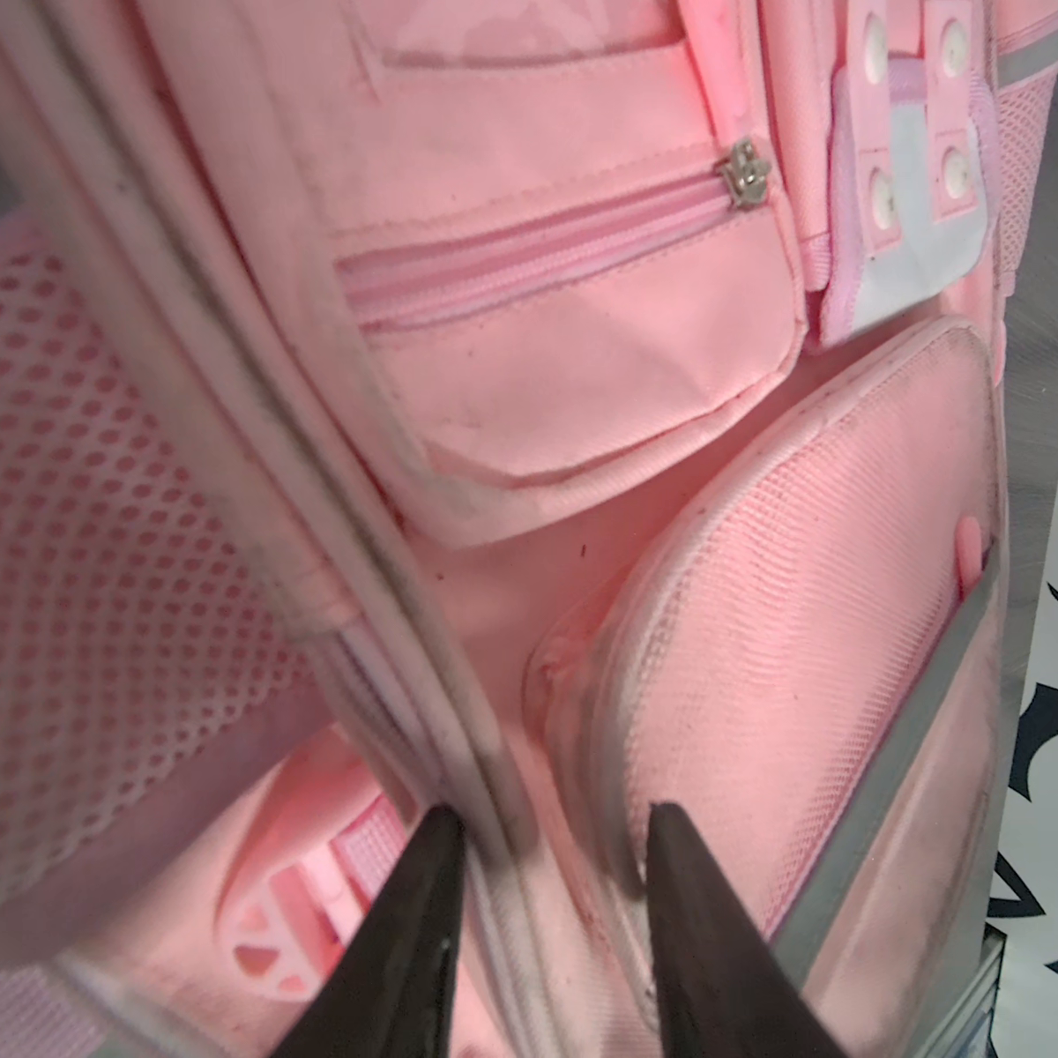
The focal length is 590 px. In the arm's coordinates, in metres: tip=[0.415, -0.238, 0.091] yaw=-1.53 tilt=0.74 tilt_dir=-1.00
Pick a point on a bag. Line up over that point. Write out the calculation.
Bag: at (488, 808)
Spot straight below the gripper: (543, 852)
Error right in the picture ≈ -0.010 m
Error up in the picture ≈ 0.010 m
Picture right, in the arm's axes = (cos(yaw), sin(yaw)) = (cos(-1.53), sin(-1.53)) = (0.041, -0.999)
Picture up, in the arm's axes = (-sin(yaw), cos(yaw)) = (0.999, 0.041)
Move = error right · picture right + error up · picture up = -0.010 · (0.041, -0.999) + 0.010 · (0.999, 0.041) = (0.010, 0.010) m
New position = tip + move = (0.415, -0.238) + (0.010, 0.010) = (0.425, -0.228) m
Length of the move = √(0.010² + 0.010²) = 0.014 m
Already lined up (within 0.02 m)? 0.014 < 0.02, so yes
